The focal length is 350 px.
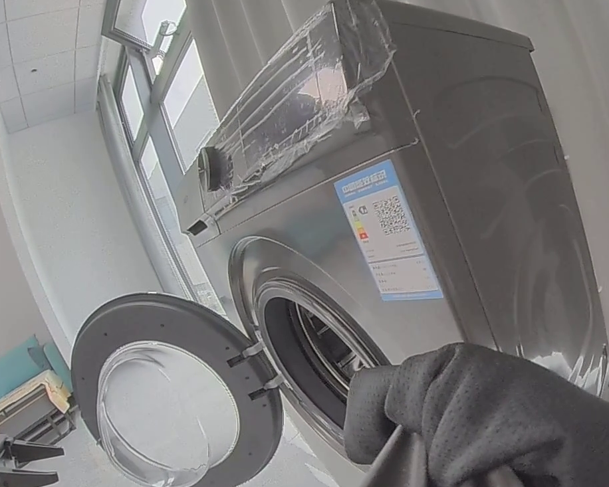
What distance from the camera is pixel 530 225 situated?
0.314 meters

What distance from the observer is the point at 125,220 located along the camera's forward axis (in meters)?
4.048

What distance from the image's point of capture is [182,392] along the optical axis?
64.1cm

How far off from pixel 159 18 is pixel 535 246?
296.2 centimetres

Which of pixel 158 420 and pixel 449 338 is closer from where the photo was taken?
pixel 449 338

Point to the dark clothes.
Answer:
[537,448]

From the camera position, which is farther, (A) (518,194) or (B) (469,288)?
(A) (518,194)

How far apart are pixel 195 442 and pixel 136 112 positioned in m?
3.401

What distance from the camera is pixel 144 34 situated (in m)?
2.755

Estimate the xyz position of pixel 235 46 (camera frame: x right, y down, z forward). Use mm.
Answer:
(-306, -746, 1276)

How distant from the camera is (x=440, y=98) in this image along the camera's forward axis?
0.255 meters

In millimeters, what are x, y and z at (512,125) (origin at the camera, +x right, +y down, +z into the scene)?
(225, -137, 326)

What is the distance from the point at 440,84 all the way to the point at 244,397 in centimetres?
63.0

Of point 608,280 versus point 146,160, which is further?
point 146,160

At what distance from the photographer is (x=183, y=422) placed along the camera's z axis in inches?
25.42

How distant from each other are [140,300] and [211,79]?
44.36 inches

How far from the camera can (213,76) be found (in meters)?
1.445

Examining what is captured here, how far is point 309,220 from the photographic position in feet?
1.104
